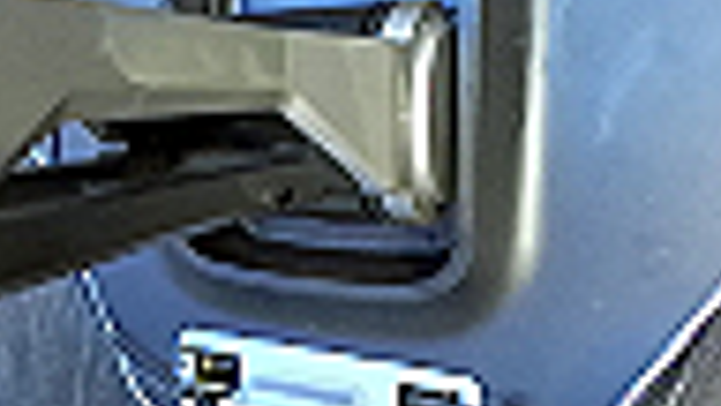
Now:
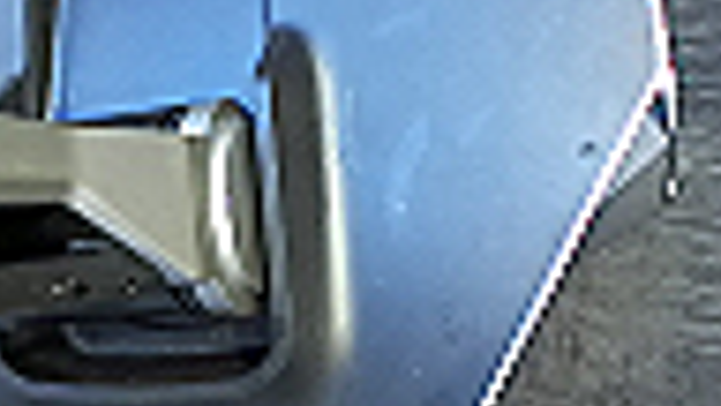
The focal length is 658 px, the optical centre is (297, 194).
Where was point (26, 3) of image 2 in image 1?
out of view
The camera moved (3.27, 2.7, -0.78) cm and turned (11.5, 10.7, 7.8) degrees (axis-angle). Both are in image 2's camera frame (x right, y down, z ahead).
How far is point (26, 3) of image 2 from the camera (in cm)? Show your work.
Match in image 1: out of view, so can't triangulate
Depth by eye ≈ 50.2 cm
